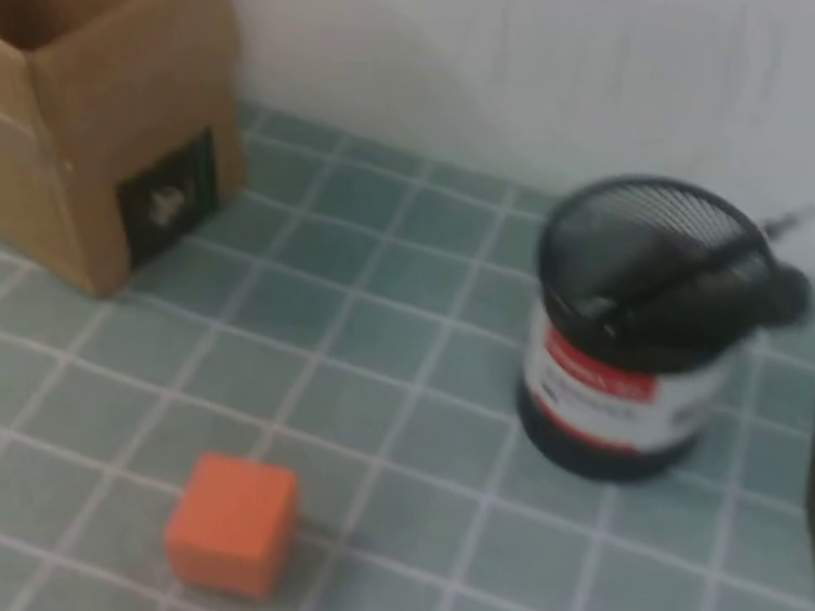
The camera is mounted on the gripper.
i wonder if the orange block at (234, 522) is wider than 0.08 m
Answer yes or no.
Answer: no
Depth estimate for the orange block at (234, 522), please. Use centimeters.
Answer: 36.4 cm or so.
